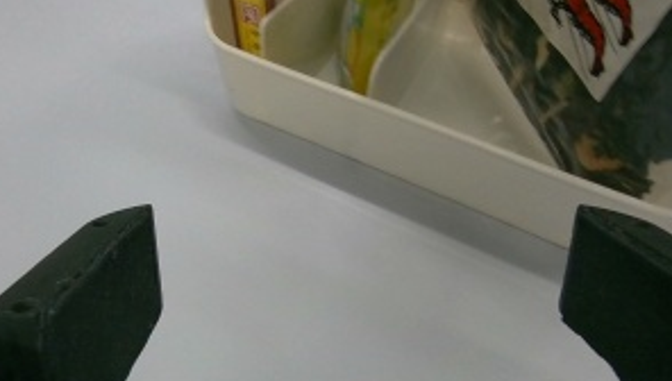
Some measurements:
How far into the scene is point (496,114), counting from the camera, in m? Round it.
Approximately 0.27 metres.
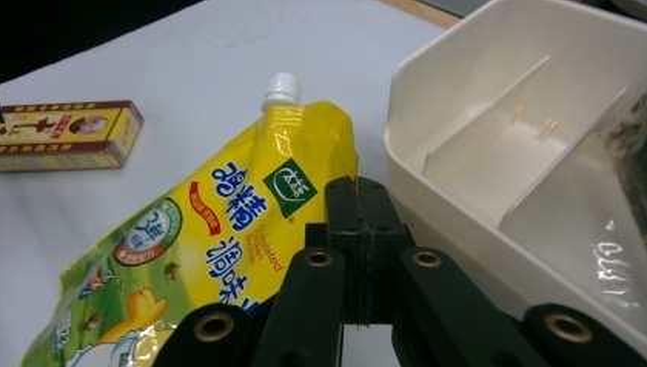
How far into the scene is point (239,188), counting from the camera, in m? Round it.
Approximately 0.18 metres.
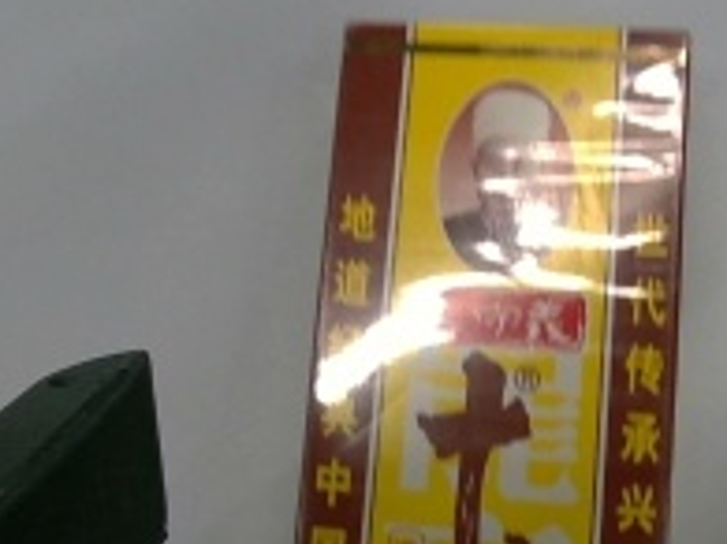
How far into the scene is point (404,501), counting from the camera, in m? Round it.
Approximately 0.13 metres.
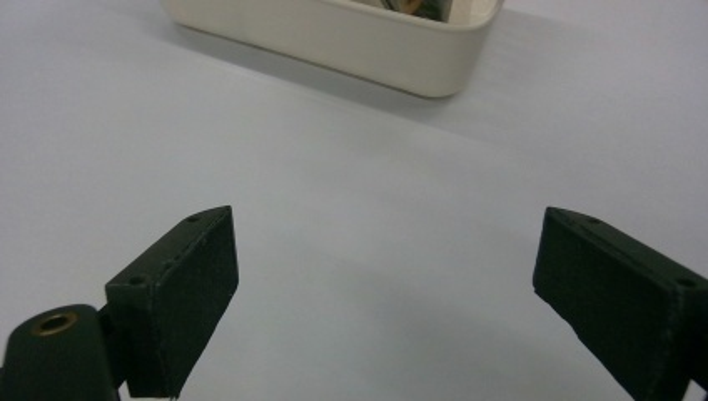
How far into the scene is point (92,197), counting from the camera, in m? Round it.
Approximately 0.17 metres.
